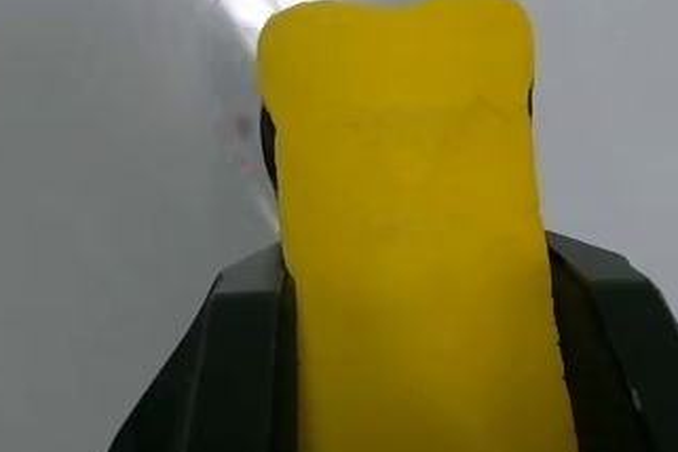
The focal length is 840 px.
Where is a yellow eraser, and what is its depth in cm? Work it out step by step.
Position in the image: (406, 176)
Edge pixels: (295, 305), (550, 280)
Apparent size = sqrt((550 - 295)^2 + (305 - 280)^2) = 256 px
True size: about 2.5 cm
Depth = focal length * true size / apparent size = 840 * 2.5 / 256 = 8.2 cm
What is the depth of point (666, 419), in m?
0.065
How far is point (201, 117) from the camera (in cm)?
11.6
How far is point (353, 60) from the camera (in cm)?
9.2
